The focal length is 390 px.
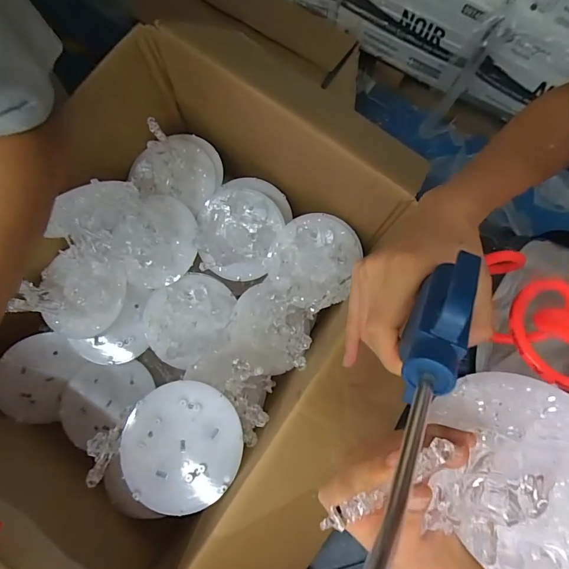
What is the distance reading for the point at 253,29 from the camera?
42.30 inches

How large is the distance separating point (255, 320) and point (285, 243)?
11.7 cm

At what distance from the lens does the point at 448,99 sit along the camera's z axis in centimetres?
112.9

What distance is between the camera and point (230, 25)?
1.083 metres

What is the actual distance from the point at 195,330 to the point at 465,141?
3.466 ft

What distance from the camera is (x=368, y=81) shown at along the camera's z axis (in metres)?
1.253

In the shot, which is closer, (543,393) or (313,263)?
(543,393)

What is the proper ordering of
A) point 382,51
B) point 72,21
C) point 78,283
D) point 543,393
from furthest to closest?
1. point 72,21
2. point 382,51
3. point 78,283
4. point 543,393

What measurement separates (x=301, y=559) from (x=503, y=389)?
0.346m

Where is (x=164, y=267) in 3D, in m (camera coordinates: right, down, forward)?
(-0.160, -0.023, 0.514)

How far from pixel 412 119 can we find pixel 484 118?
206 mm

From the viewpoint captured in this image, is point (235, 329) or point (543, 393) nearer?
point (543, 393)

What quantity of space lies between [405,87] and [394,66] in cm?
6.7

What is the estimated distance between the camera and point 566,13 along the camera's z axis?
81.7cm

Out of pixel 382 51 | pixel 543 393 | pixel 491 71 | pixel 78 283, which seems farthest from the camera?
pixel 382 51

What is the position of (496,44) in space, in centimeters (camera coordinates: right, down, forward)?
(49.7, -56.4, 90.9)

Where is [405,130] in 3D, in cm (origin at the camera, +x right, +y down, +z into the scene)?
(38.9, -49.5, 124.6)

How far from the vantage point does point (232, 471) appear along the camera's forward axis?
41.2cm

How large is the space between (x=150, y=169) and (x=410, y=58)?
872 mm

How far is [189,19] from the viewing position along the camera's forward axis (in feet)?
3.584

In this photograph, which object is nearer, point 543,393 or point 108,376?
point 543,393

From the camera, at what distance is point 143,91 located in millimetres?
507

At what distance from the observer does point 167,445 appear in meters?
0.416
